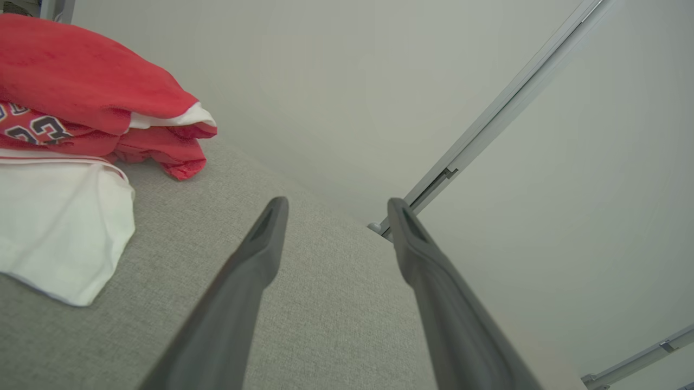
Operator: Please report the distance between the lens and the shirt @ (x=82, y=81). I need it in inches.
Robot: 7.7 inches
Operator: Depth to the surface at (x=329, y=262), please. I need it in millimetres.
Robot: 328 millimetres
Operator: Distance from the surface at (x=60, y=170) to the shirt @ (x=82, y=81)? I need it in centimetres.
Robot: 7.1 centimetres
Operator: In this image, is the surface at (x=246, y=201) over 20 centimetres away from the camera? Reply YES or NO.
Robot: YES
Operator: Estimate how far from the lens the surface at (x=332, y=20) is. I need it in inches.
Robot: 22.4 inches
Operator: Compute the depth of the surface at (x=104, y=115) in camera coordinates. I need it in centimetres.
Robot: 19.7 centimetres
